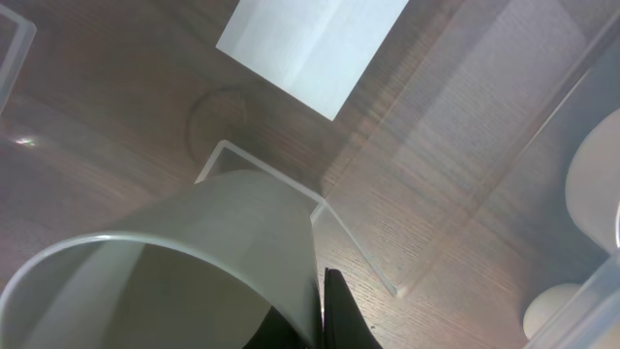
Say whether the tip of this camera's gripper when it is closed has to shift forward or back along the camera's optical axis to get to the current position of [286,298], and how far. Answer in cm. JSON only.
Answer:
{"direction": "back", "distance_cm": 2.4}

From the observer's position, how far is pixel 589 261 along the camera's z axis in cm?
22.4

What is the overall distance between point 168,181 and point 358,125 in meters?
0.11

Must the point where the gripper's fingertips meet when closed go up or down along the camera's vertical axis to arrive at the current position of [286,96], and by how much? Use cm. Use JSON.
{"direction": "up", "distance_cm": 7.7}

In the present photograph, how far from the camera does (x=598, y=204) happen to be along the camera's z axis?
6.83 inches

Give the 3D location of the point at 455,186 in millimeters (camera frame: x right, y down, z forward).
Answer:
(94, 8, 197)

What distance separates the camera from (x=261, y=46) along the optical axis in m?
0.16

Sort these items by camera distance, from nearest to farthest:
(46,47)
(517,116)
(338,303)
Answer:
(338,303) → (46,47) → (517,116)

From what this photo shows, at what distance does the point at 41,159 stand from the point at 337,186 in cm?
16.5

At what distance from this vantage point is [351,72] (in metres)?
0.17

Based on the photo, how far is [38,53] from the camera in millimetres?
155

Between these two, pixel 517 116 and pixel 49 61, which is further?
pixel 517 116

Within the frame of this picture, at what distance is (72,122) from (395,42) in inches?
7.01

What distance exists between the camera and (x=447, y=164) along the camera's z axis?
0.19 metres

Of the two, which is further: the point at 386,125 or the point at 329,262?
the point at 329,262

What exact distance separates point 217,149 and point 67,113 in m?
0.08

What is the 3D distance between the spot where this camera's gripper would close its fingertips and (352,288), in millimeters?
128

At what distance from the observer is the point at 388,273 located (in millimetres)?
211

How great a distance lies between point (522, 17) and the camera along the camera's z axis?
0.17m

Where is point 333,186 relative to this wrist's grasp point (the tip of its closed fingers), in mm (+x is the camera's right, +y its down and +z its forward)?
(16, -27, 95)

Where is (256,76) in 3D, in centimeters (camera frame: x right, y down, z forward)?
(-2.7, -5.2, 16.7)

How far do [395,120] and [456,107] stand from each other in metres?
0.04

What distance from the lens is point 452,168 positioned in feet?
0.64

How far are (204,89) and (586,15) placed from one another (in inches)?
8.52

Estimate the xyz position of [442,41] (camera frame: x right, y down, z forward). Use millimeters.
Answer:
(74, -72, 171)

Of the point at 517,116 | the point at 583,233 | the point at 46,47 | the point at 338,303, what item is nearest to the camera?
the point at 338,303

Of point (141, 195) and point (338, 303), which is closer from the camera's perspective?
point (338, 303)
